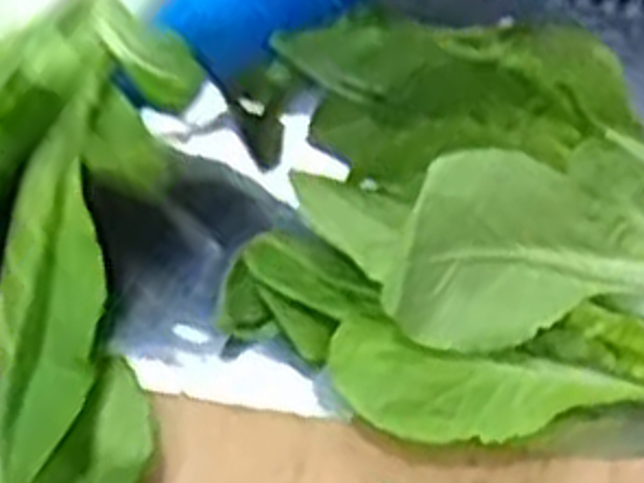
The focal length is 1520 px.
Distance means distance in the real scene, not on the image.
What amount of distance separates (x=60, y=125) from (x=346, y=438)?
0.146 m

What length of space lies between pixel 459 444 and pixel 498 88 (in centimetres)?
12.6

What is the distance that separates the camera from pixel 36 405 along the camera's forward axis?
501mm

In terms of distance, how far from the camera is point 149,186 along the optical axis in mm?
538

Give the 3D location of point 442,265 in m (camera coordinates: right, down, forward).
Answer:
(0.040, 0.008, 0.512)

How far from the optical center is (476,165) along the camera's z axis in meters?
0.512

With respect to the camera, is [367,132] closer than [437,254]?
No

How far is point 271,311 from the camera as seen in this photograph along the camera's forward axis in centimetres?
55.5

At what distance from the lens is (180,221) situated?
1.974 feet

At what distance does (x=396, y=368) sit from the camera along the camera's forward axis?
1.672ft

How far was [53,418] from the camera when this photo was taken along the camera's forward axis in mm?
499

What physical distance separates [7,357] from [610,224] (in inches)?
8.44

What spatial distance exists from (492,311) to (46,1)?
19.2 cm

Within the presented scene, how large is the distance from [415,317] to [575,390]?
0.063m

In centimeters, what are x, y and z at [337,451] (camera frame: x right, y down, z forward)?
(0.5, 7.2, 52.2)

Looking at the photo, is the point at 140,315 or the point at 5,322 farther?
the point at 140,315

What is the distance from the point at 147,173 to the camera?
538 millimetres

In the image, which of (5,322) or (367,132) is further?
(367,132)

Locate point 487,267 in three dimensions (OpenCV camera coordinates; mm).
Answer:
(57, 9, 524)

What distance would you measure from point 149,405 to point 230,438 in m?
0.031

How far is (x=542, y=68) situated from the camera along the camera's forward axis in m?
0.528
